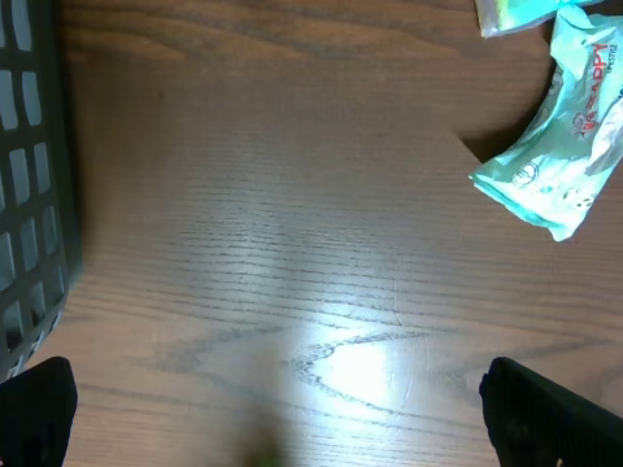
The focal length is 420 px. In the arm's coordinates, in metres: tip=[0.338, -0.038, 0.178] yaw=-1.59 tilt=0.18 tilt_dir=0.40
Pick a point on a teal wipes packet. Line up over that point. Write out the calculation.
Teal wipes packet: pixel (618, 53)
Where the gripper would land: (294, 202)
Error right in the image ~ 0.152 m
Error up in the image ~ 0.086 m
Image right, in the arm's axes = (cos(yaw), sin(yaw)) = (cos(-1.59), sin(-1.59)) = (-0.019, -1.000)
Image up, in the arm's axes = (-sin(yaw), cos(yaw)) = (1.000, -0.019)
Move = error right * image right + error up * image up = 0.152 * (-0.019, -1.000) + 0.086 * (1.000, -0.019) = (0.083, -0.154) m
Target = tip + move = (0.338, -0.038) + (0.083, -0.154) = (0.421, -0.192) m
Length of the move = sqrt(0.083**2 + (-0.154)**2) = 0.175 m
Lined up to begin with (within 0.02 m)? 0.175 >= 0.02, so no
